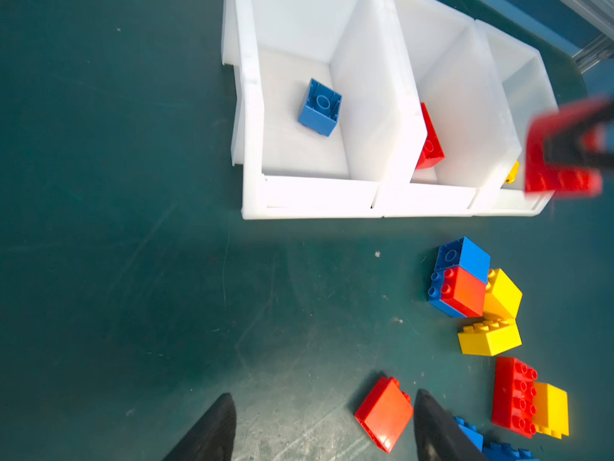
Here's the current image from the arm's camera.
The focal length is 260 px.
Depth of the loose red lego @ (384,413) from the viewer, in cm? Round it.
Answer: ~20 cm
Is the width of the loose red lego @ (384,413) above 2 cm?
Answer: yes
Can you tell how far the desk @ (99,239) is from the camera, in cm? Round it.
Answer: ~16 cm
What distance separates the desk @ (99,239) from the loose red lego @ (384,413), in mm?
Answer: ~230 mm
